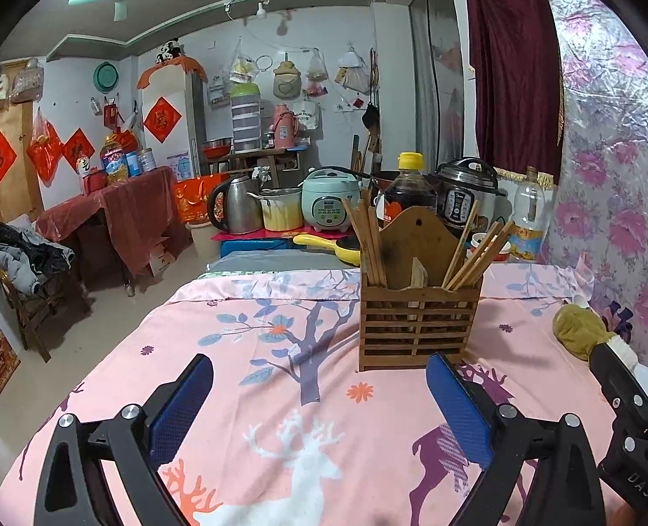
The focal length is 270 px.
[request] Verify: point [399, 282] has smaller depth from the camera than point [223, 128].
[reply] yes
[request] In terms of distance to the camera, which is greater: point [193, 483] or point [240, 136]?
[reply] point [240, 136]
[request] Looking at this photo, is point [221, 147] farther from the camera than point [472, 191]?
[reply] yes
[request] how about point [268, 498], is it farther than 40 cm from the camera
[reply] no
